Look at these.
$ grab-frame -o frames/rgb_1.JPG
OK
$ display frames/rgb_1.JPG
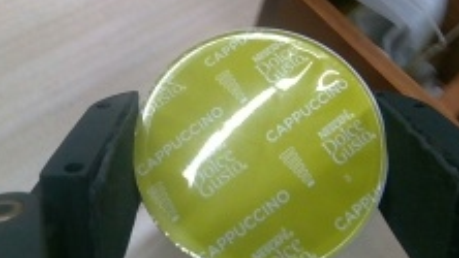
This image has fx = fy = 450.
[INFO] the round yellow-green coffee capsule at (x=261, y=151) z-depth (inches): 3.2
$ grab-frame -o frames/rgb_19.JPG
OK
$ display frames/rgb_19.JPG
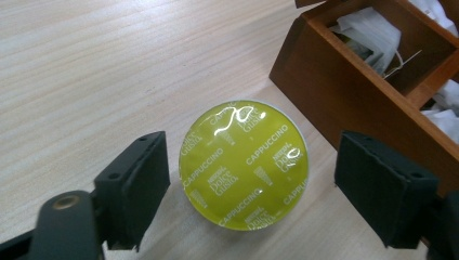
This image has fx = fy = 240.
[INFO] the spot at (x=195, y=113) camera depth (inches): 5.6
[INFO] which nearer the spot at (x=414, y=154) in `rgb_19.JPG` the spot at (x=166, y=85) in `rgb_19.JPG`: spot at (x=414, y=154) in `rgb_19.JPG`
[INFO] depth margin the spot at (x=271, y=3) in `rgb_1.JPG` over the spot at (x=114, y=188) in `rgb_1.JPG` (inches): 3.0
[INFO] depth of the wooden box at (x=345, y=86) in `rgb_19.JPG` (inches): 4.6
